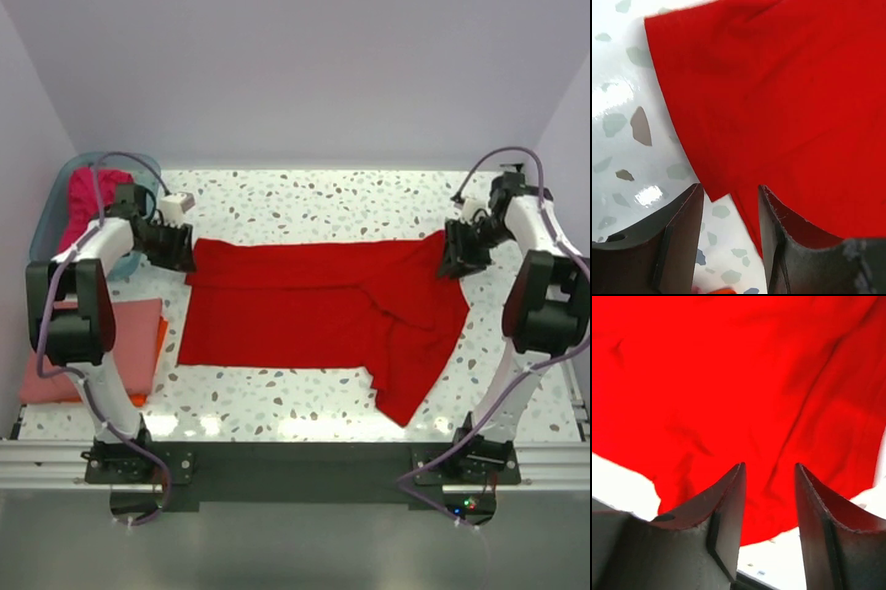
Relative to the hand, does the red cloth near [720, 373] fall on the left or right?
Left for the red cloth near [720, 373].
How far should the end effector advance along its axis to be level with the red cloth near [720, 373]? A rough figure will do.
Roughly 9 cm.
